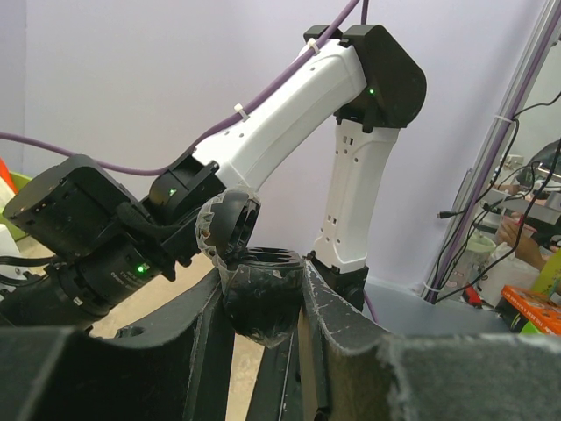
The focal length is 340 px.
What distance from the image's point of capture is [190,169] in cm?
30.8

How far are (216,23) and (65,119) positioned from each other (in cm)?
42.3

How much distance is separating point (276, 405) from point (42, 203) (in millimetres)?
338

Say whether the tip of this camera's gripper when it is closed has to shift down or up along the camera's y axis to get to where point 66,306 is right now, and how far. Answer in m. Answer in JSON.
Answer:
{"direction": "down", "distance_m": 0.049}

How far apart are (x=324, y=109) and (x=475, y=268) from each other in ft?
2.142

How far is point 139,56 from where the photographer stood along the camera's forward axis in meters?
0.727

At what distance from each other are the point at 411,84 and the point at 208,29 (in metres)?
0.508

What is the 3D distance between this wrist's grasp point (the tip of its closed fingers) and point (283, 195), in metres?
0.632

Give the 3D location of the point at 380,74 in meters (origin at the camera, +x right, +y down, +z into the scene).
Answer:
(0.092, -0.135, 0.330)

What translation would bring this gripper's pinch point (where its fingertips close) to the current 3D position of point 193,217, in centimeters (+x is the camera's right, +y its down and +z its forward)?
(-6.7, -2.1, 13.0)

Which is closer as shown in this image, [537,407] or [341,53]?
[537,407]

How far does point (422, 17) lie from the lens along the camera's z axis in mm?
639

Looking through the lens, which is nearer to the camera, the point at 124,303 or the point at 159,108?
the point at 124,303

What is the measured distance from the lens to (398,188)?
74.2cm

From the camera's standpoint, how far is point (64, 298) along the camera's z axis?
266 millimetres

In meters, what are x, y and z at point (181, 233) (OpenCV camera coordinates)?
(-0.083, 0.016, 0.273)

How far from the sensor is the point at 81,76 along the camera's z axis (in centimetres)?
75.6

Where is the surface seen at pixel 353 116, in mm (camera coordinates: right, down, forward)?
(77, -110, 388)

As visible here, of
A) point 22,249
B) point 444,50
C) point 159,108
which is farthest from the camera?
point 159,108

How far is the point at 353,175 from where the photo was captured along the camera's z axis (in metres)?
0.405

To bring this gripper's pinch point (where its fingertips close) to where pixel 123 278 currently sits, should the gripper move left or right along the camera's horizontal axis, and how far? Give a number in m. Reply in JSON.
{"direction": "left", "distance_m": 0.120}

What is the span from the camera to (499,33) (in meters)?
0.631

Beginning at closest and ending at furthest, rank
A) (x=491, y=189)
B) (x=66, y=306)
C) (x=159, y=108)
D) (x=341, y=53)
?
1. (x=66, y=306)
2. (x=341, y=53)
3. (x=491, y=189)
4. (x=159, y=108)

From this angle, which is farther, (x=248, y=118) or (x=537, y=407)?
(x=248, y=118)

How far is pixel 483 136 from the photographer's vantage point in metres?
0.690

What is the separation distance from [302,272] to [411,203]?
0.681 m

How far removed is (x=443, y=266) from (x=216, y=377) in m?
0.765
